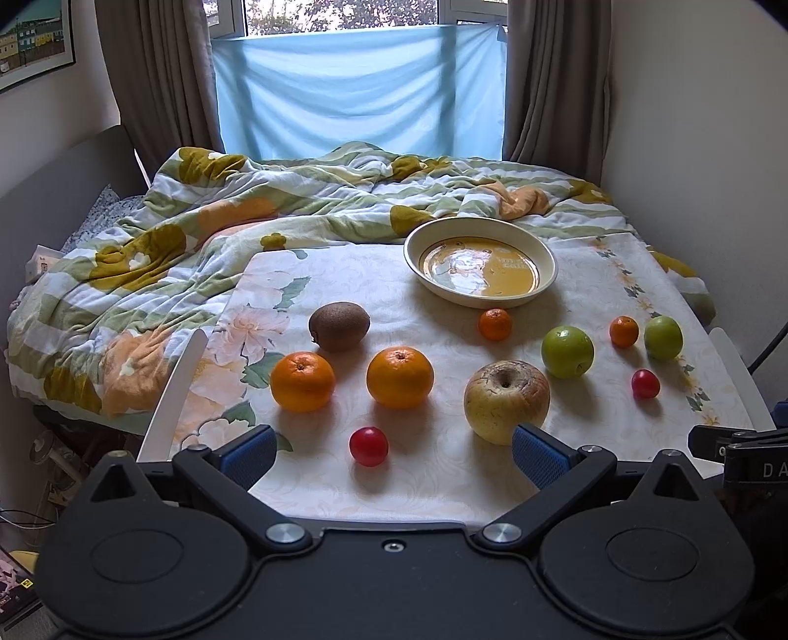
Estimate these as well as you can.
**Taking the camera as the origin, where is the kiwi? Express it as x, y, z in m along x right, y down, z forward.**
(-0.055, -0.018, 0.358)

